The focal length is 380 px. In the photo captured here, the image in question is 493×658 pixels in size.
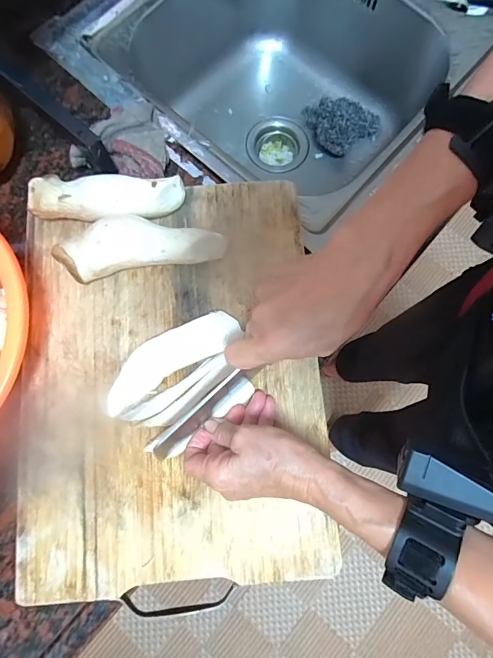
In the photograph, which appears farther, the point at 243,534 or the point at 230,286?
the point at 230,286

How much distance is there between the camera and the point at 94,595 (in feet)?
1.104

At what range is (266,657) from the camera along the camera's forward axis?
1051mm

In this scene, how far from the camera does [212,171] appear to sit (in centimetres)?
44.6

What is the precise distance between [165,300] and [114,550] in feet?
0.777

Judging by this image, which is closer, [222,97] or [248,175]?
[248,175]

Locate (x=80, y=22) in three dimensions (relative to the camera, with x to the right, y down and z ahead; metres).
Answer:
(-0.206, -0.380, 0.473)

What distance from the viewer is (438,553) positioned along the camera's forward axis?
0.760 feet

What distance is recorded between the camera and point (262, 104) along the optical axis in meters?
0.763

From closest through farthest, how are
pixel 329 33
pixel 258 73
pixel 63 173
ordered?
pixel 63 173 < pixel 329 33 < pixel 258 73

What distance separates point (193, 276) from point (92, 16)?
0.373 meters

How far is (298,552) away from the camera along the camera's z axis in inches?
13.49

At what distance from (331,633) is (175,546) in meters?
1.022

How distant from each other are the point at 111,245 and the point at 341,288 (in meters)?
0.220

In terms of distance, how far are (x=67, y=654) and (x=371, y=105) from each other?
857 mm

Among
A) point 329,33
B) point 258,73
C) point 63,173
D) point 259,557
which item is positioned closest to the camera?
point 259,557

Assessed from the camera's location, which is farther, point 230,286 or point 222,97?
point 222,97

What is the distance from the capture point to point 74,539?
34.4 centimetres

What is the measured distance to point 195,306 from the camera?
0.388 m

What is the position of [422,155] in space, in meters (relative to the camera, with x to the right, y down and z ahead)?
(0.105, -0.104, 0.227)

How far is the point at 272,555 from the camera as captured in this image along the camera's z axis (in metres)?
0.343

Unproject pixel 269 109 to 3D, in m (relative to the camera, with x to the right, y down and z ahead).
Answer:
(0.046, -0.444, 0.771)

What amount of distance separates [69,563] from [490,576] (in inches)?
12.94
